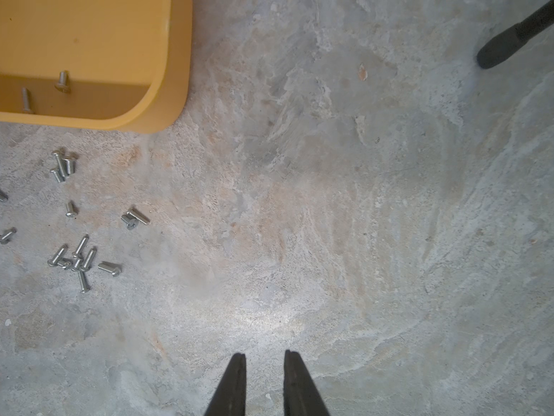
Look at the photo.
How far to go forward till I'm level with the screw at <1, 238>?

About 0.17 m along the axis.

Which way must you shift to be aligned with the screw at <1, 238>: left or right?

Left, I think.

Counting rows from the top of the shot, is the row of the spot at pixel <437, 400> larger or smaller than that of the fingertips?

The row number is larger for the spot at pixel <437, 400>.

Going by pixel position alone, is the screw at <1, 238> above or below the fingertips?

The screw at <1, 238> appears above the fingertips in the image.

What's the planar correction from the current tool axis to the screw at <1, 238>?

It's 0.29 m to the left and 0.04 m down.

